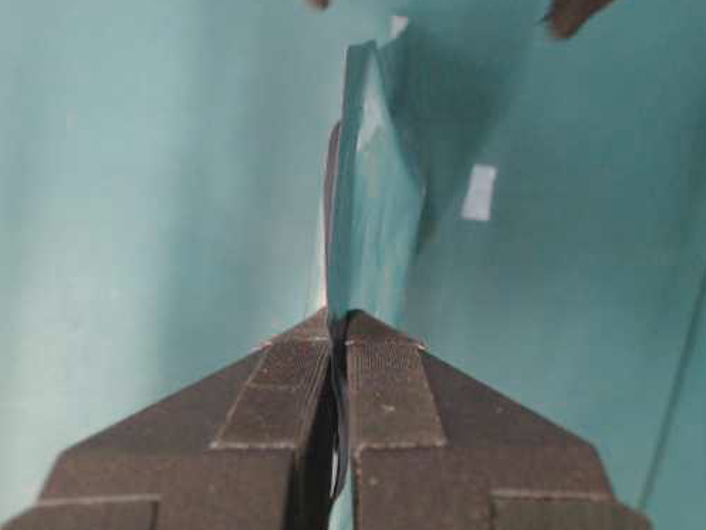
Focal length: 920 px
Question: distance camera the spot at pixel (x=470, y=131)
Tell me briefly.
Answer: About 298 millimeters from the camera.

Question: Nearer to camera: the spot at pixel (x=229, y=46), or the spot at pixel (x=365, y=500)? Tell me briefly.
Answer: Looks like the spot at pixel (x=365, y=500).

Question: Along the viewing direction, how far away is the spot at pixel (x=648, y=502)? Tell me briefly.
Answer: Roughly 346 millimeters from the viewpoint.

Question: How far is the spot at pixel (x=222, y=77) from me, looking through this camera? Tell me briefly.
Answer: Looks like 288 millimeters.

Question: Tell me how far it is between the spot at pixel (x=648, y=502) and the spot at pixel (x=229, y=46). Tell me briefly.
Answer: Looks like 225 millimeters.

